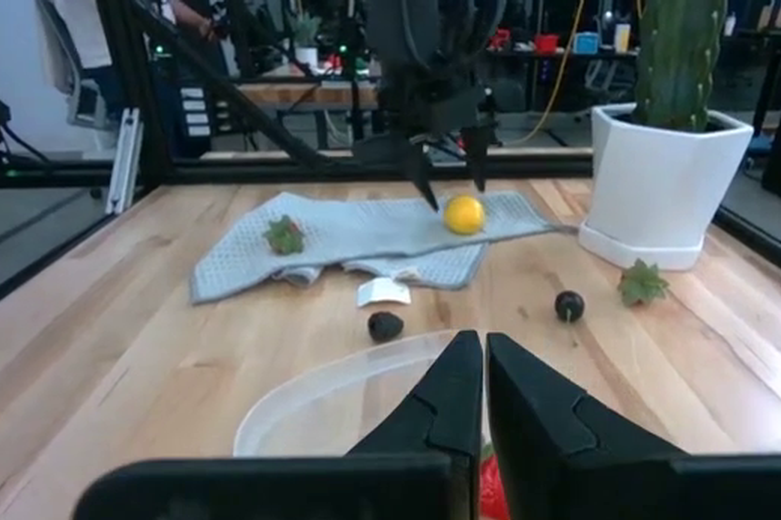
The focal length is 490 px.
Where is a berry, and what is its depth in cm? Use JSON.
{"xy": [384, 325], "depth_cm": 37.2}
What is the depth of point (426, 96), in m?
0.431
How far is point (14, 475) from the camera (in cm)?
26.2
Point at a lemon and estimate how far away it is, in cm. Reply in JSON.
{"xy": [465, 208], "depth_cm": 54.0}
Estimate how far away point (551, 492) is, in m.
0.061
